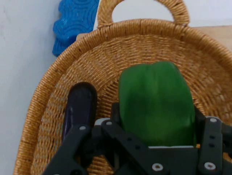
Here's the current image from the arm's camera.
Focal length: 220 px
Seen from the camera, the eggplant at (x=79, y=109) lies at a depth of 27.5 centimeters.
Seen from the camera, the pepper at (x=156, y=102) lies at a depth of 15.7 centimeters.
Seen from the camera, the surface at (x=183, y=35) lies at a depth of 25.2 centimeters.
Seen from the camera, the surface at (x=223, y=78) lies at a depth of 24.8 centimeters.
